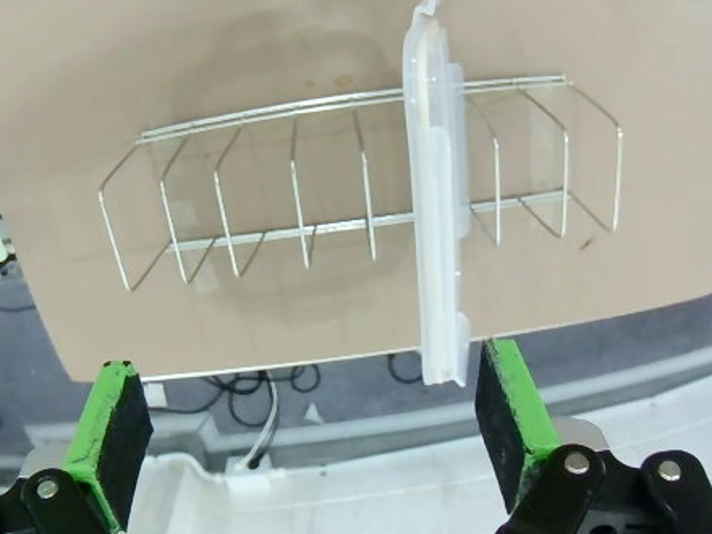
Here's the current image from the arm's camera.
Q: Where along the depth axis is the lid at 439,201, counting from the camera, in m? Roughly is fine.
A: 0.24
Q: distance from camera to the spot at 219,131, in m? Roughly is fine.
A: 0.39
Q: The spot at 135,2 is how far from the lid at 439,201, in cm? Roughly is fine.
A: 25
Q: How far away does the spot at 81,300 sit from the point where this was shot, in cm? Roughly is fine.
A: 44
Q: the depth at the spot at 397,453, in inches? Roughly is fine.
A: 64
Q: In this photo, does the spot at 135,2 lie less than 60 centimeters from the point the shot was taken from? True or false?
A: True.
